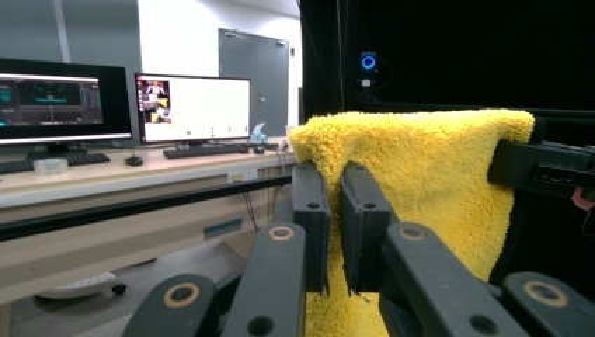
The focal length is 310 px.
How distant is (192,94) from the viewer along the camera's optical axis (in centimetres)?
164.4

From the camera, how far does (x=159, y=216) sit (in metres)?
1.351

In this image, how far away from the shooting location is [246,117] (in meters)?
1.849

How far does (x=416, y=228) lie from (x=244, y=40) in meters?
4.995

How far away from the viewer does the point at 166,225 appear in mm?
1380

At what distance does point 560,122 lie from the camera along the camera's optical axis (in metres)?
0.927

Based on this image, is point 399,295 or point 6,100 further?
point 6,100

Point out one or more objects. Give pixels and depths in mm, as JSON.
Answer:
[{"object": "keyboard", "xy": [204, 149], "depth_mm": 1622}]

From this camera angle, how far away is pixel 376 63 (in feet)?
4.575

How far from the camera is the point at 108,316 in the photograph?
1445 mm

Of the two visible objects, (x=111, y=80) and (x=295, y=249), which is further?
(x=111, y=80)

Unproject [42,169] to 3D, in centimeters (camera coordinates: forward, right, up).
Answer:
(112.6, -95.2, -0.2)

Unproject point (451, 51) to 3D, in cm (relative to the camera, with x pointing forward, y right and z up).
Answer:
(117.8, 59.6, 45.7)

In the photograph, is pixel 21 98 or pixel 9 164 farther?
pixel 21 98

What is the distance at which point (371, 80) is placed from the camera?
1.424 m

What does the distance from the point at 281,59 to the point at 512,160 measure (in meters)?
5.251

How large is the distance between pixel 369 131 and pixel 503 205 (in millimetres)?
107

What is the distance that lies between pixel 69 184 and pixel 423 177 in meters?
1.284
